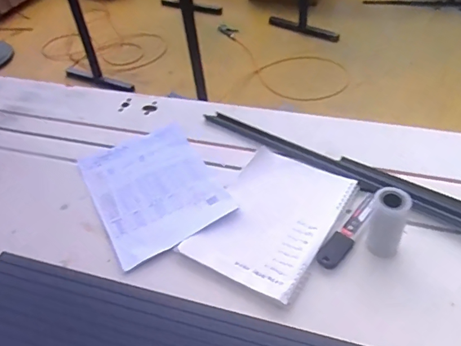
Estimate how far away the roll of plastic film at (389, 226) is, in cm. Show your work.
Edges: (397, 188), (375, 255)
Actual size across the line of sight ≈ 10.2 cm
Size in pixels = √((397 − 375)² + (255 − 188)²) = 71 px
Focal length ≈ 450 px
Depth = focal length × actual size / size in pixels = 450 × 10.2 / 71 = 64.6 cm
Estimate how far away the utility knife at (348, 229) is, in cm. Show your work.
Edges: (373, 195), (317, 262)
Actual size across the line of sight ≈ 13.6 cm
Size in pixels = √((373 − 317)² + (262 − 195)²) = 87 px
Depth = focal length × actual size / size in pixels = 450 × 13.6 / 87 = 70.3 cm
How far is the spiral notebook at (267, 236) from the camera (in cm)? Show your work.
Edges: (303, 163), (230, 279)
Actual size across the line of sight ≈ 22.3 cm
Size in pixels = √((303 − 230)² + (279 − 163)²) = 137 px
Depth = focal length × actual size / size in pixels = 450 × 22.3 / 137 = 73.2 cm
